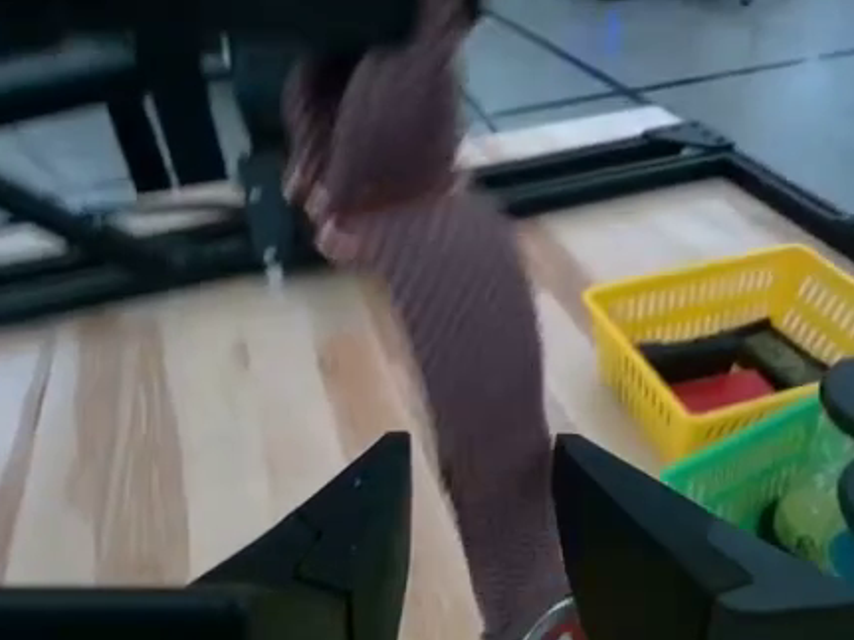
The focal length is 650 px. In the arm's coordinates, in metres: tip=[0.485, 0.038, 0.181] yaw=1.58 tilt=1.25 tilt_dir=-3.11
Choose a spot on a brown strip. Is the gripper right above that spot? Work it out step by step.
Brown strip: pixel (452, 306)
Spot straight below the gripper: (484, 459)
Offset right in the image ≈ -0.005 m
Offset up in the image ≈ 0.007 m
Image right, in the arm's axes = (cos(yaw), sin(yaw)) = (cos(1.58), sin(1.58)) = (-0.009, 1.000)
Image up, in the arm's axes = (-sin(yaw), cos(yaw)) = (-1.000, -0.009)
Move = offset right × image right + offset up × image up = -0.005 × (-0.009, 1.000) + 0.007 × (-1.000, -0.009) = (-0.007, -0.005) m
New position = tip + move = (0.485, 0.038) + (-0.007, -0.005) = (0.478, 0.033) m
Distance to move = √((-0.007)² + (-0.005)²) = 0.009 m
Lined up (within 0.02 m)? 0.009 < 0.02, so yes
